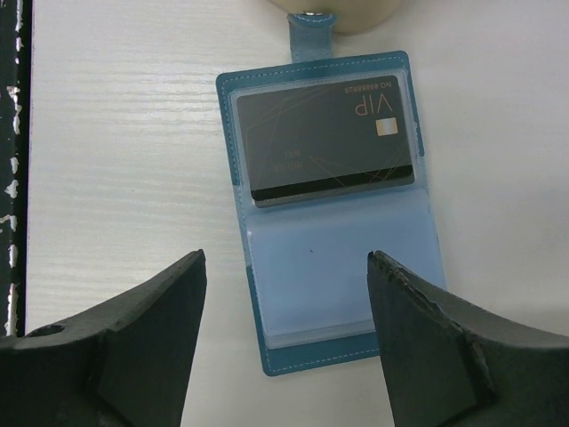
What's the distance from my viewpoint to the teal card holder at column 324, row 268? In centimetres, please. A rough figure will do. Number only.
19
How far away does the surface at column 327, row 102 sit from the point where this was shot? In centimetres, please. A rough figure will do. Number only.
20
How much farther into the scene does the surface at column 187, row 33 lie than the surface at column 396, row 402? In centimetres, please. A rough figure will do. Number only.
9
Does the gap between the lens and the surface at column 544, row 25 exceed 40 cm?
No
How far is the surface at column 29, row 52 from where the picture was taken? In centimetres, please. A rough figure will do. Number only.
20
